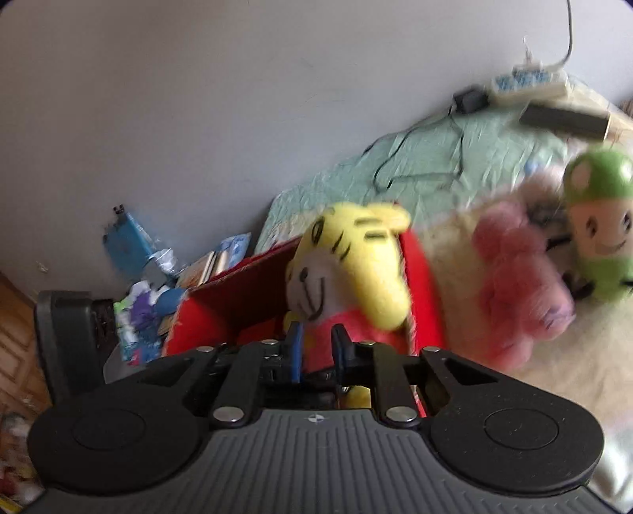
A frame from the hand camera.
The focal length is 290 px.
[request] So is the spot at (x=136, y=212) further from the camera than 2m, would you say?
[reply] Nope
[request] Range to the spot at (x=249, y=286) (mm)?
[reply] Roughly 337mm
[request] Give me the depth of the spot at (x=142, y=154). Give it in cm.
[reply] Roughly 66.0cm
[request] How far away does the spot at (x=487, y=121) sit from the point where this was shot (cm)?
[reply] Roughly 42.8cm
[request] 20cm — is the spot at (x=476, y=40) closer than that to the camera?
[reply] Nope
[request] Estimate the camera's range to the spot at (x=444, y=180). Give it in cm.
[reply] Roughly 41.0cm
